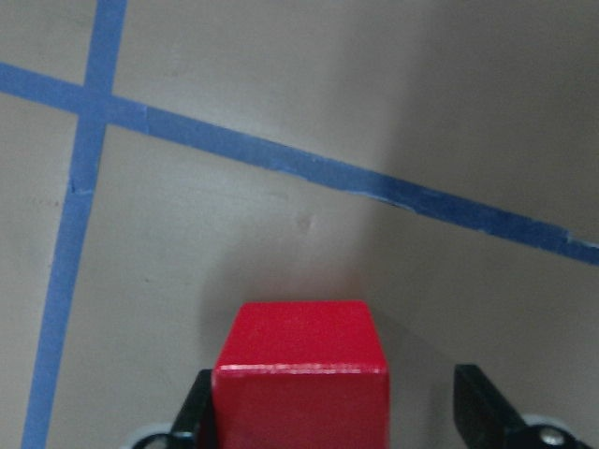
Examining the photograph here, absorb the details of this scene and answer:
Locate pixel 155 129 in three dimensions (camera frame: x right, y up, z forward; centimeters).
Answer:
(-5.2, 3.5, 15.5)

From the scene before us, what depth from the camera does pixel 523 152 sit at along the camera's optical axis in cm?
15.4

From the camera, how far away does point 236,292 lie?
167 mm

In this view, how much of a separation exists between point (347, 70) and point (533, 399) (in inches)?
5.80

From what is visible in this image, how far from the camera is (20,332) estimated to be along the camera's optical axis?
17.2 centimetres

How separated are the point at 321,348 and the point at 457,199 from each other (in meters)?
0.07

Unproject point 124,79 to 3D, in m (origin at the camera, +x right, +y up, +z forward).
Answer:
(-0.062, 0.052, 0.152)

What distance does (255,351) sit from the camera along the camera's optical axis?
12.9 centimetres

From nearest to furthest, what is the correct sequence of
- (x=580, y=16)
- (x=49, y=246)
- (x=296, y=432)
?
(x=296, y=432), (x=580, y=16), (x=49, y=246)

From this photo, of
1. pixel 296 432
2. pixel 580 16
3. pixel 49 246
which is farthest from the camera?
pixel 49 246

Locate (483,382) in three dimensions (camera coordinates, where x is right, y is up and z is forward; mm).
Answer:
(56, -48, 133)

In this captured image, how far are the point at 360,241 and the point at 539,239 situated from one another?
0.216ft

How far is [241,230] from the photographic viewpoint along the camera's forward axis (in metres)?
0.16

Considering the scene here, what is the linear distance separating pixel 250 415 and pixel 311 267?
0.06 metres

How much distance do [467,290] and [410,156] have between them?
0.06m

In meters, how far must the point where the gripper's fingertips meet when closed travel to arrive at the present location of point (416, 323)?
0.04

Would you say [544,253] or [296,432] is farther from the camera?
[544,253]

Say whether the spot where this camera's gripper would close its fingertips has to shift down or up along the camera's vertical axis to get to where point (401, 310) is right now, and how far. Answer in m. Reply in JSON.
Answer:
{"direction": "up", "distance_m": 0.025}

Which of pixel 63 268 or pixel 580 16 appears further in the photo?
pixel 63 268

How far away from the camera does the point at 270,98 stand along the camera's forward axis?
152mm

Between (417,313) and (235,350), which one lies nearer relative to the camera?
(235,350)

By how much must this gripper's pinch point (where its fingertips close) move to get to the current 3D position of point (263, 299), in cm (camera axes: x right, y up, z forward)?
(-2.7, 2.9, 0.7)

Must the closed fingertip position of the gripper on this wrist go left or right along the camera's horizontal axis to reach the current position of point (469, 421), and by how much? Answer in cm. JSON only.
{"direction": "right", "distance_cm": 4.0}

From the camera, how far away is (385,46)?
148 millimetres

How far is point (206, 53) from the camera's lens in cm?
14.9

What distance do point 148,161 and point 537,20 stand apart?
5.62 inches

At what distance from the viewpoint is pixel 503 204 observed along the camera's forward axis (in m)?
0.16
